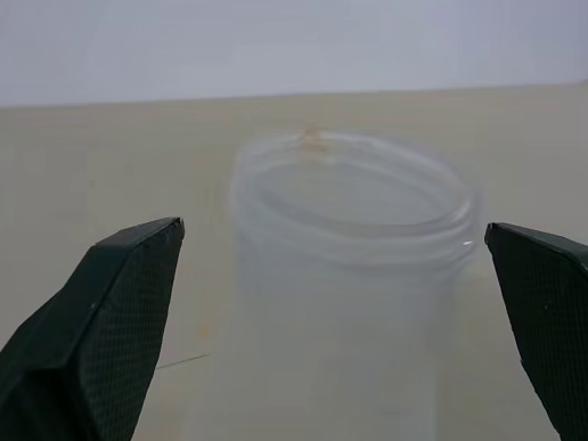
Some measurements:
sensor-to-pixel 145,388 distance (centimetres): 8
range to pixel 136,244 (centimetres): 7
viewer distance to pixel 160,264 (centimetres): 9
